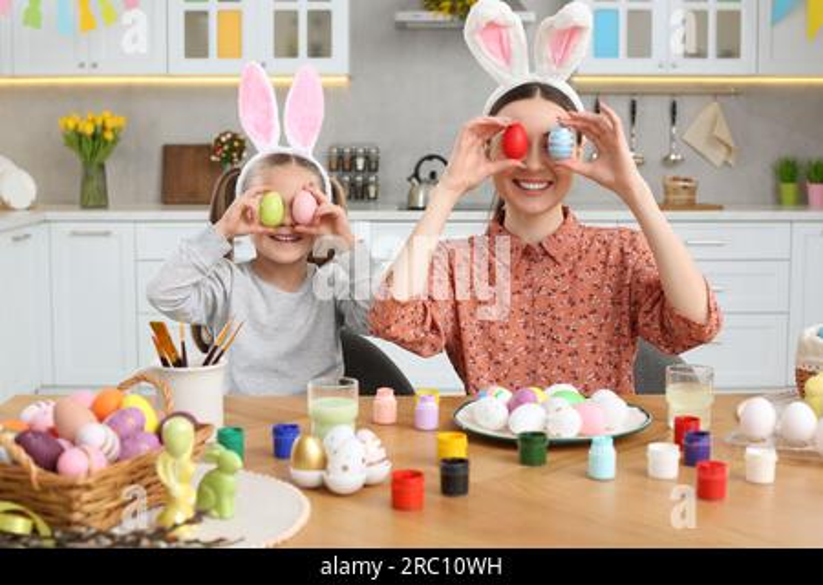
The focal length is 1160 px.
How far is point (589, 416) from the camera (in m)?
1.557
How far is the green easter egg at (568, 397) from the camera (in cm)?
162.7
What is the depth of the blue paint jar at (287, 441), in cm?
149.5
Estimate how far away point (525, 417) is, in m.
1.541
